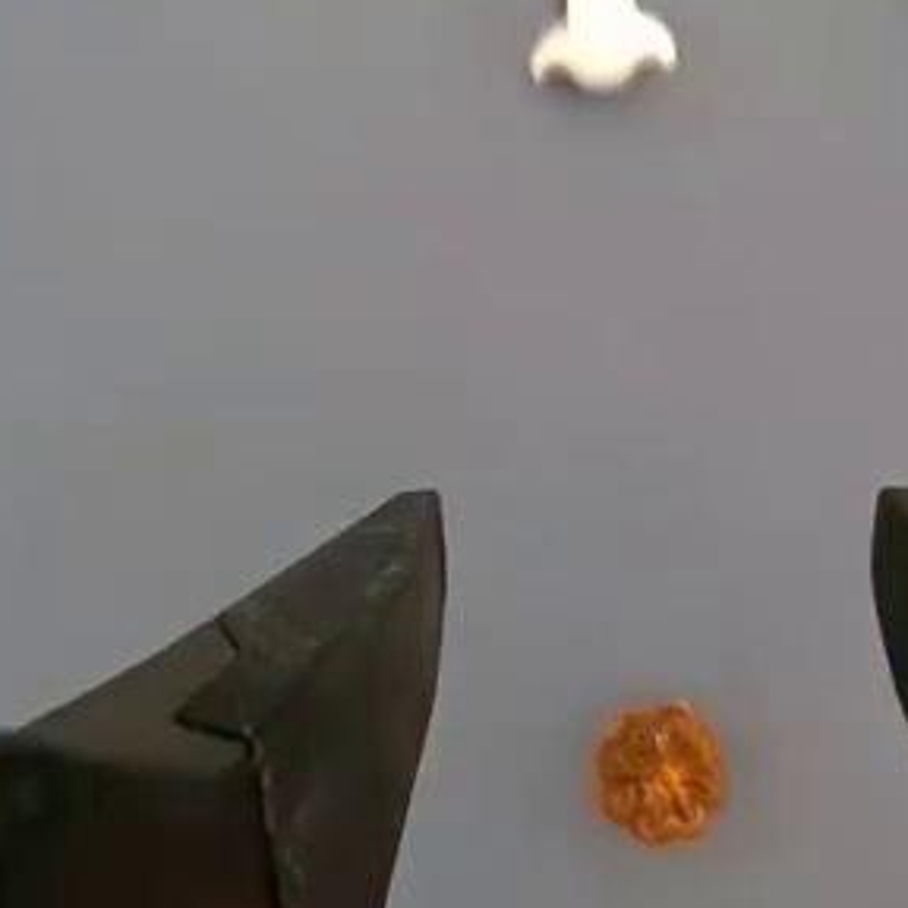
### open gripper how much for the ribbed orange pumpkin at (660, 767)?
Probably around 0.023 m.

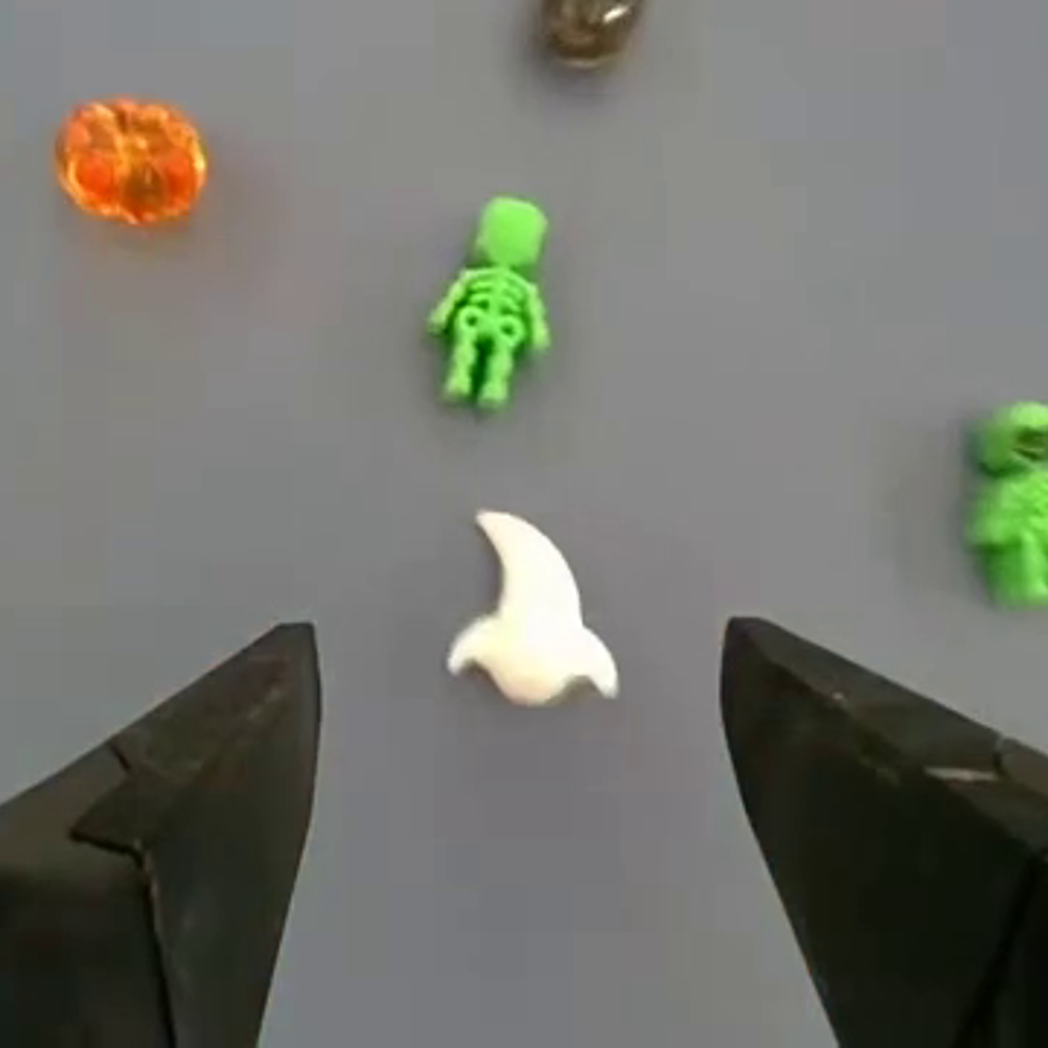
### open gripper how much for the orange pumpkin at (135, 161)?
Probably around 0.023 m.

